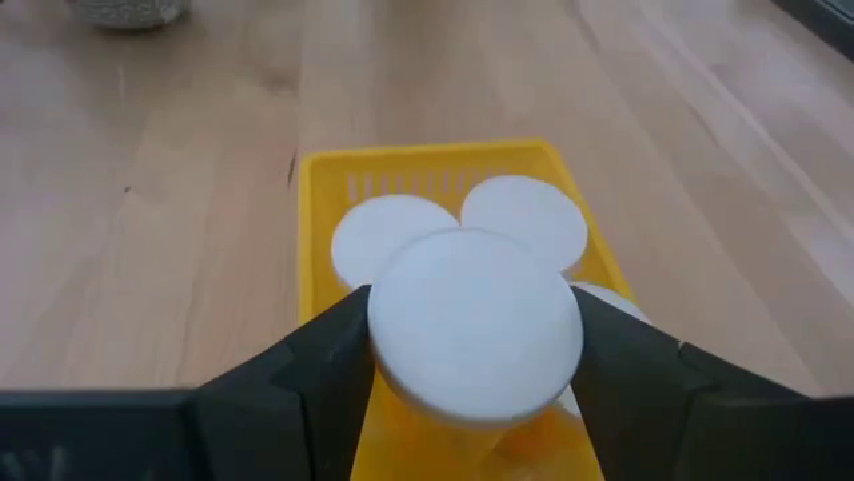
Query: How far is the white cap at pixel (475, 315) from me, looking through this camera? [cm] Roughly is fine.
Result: 8 cm.
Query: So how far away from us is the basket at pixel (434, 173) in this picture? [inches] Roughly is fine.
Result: 8 in.
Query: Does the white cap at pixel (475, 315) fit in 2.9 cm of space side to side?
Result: No.
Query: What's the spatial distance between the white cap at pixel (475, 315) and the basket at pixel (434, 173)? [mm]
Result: 117 mm.
